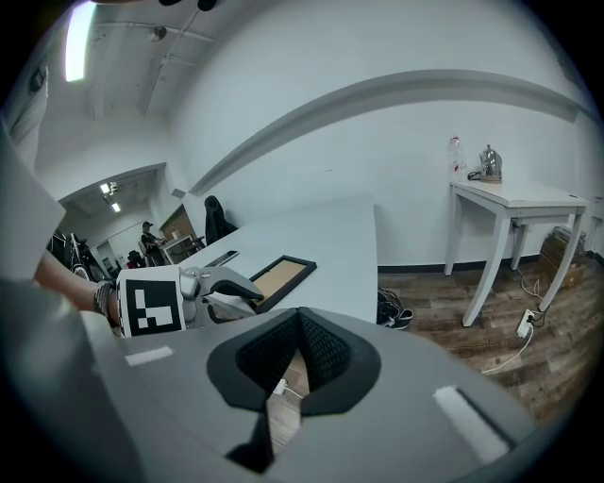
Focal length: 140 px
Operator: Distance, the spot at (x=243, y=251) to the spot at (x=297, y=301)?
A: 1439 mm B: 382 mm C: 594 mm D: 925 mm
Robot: B
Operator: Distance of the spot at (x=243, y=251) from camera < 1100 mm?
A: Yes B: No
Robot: A
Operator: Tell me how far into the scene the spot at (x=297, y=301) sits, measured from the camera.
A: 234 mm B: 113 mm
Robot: A
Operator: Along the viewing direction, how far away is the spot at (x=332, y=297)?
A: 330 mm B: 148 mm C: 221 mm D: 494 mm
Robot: C
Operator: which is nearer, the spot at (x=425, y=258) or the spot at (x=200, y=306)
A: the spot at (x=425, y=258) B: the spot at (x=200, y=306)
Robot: B
